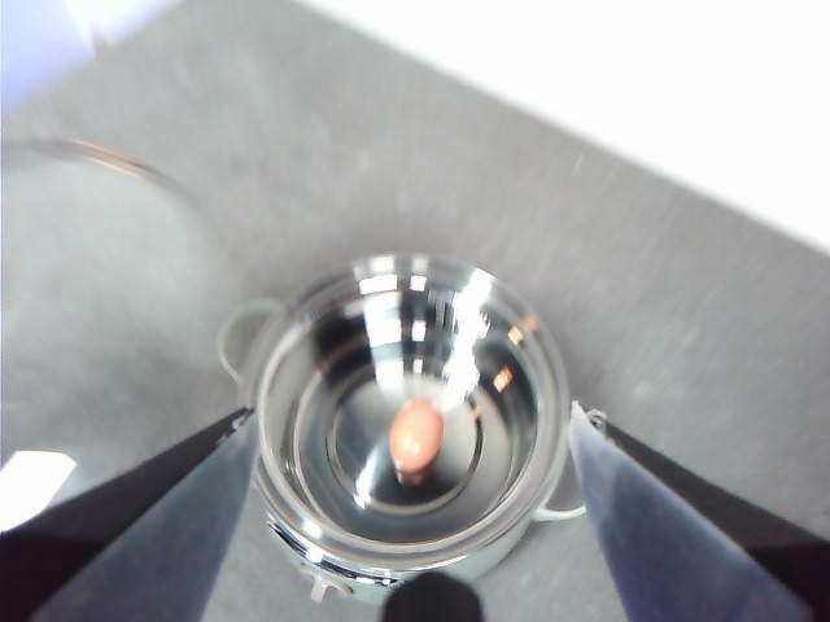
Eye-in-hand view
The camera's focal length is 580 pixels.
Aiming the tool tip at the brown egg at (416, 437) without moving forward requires 0.2 inches left and 7.7 inches down.
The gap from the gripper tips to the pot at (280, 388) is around 13.1 inches.
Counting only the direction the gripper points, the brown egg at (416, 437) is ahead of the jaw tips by 11.3 inches.
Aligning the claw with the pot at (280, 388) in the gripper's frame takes 4.3 inches left and 5.7 inches down.
